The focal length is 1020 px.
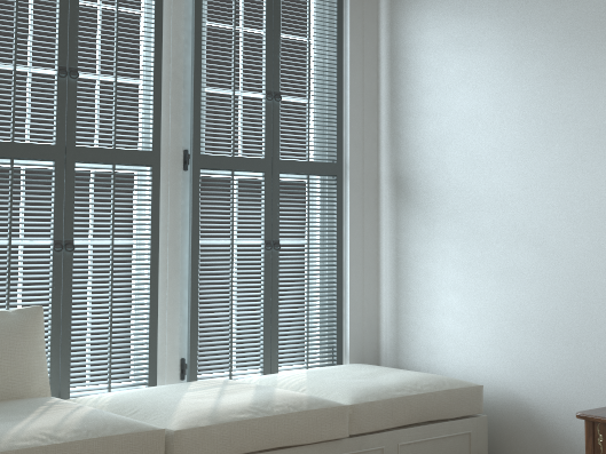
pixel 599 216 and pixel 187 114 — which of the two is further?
pixel 187 114

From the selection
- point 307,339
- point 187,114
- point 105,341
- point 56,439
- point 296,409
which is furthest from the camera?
point 307,339

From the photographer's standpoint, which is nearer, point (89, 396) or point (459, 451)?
point (89, 396)

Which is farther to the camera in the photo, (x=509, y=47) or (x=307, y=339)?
(x=307, y=339)

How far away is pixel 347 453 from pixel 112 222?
127cm

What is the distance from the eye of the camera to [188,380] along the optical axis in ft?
14.0

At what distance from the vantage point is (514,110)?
4.36 metres

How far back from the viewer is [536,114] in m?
4.27

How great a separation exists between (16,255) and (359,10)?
2126mm

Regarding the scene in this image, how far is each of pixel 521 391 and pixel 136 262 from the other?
170 cm

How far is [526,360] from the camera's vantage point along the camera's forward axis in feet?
14.2

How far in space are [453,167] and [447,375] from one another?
94 centimetres

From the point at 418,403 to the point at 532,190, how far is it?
1010mm

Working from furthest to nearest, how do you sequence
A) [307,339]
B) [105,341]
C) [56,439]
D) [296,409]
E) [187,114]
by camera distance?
1. [307,339]
2. [187,114]
3. [105,341]
4. [296,409]
5. [56,439]

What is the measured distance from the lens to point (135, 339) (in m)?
4.12

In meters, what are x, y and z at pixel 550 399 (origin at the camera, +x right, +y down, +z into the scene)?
(1.01, 0.70, 4.23)

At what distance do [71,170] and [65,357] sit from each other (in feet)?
2.34

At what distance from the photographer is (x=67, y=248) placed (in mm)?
3911

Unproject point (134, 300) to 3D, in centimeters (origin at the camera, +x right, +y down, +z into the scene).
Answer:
(-68, 29, 410)

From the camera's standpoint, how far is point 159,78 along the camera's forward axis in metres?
4.17

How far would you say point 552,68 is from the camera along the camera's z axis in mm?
4206

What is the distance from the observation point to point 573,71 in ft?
13.5

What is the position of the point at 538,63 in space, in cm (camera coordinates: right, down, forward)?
(100, -69, 426)
